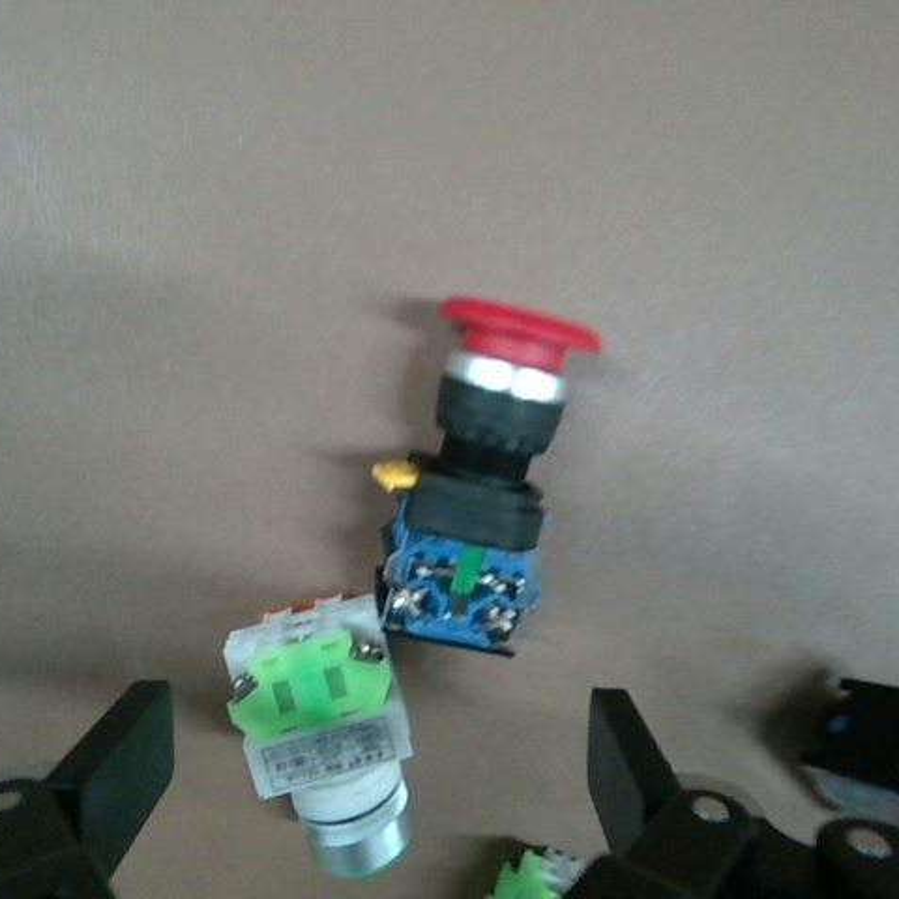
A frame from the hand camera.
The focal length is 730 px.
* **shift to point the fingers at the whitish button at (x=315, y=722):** 0.6 inches to the left; 0.1 inches up
